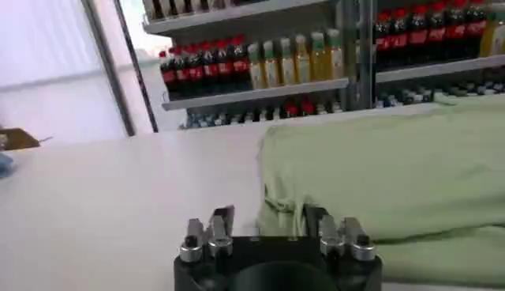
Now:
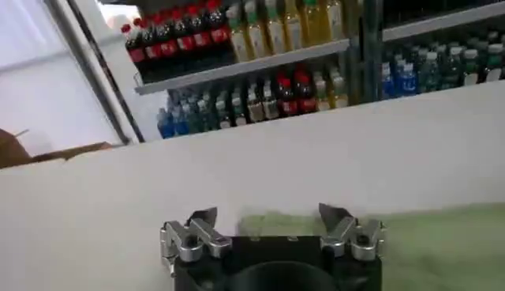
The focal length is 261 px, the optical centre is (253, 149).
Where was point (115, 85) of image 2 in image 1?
[147, 100]
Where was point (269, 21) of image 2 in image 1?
[282, 58]
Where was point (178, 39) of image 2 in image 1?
[205, 66]
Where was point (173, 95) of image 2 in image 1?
[192, 115]
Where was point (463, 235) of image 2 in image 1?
[395, 167]
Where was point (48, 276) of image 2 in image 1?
[137, 188]
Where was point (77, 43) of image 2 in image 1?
[112, 65]
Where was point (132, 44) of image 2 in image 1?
[166, 67]
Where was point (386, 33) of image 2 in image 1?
[379, 76]
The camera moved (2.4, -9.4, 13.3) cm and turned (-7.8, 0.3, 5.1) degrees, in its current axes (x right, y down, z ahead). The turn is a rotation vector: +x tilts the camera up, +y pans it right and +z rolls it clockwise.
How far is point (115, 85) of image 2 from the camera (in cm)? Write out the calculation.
In image 1: (147, 100)
Lens distortion: small
Without the rotation = (147, 100) rotated by (7.8, -0.3, -5.1) degrees = (136, 72)
Disparity in x = 136 − 115 = 21 px
Pixels from centre = 136 − 253 = -117 px
Depth = (focal length × move right − pixels from centre × move ahead) / disparity = (261 × 2.4 − (-117) × 13.3) / 21 = (626.4 − (-1556.1)) / 21 = 2182.5 / 21 = 103.9 cm
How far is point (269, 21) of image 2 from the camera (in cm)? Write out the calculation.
In image 1: (282, 58)
Lens distortion: small
Without the rotation = (282, 58) rotated by (7.8, -0.3, -5.1) degrees = (272, 14)
Disparity in y = 14 − 21 = -7 px, too small to triangulate
Estimated depth ≈ 98.3 cm
